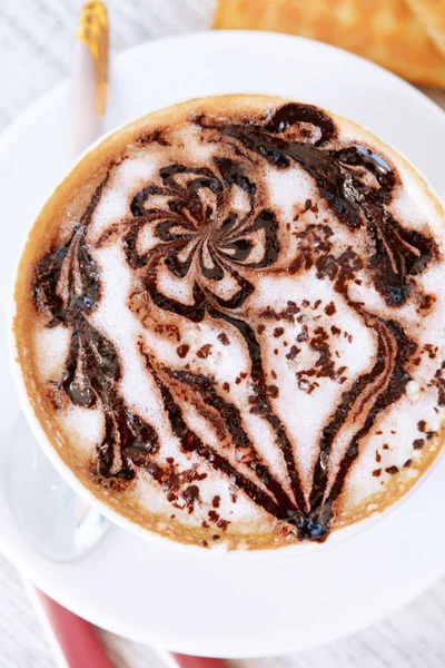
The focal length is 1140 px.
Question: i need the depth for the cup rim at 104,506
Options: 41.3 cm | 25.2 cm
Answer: 25.2 cm

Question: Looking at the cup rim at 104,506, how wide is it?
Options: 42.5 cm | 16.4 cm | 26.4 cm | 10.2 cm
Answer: 10.2 cm

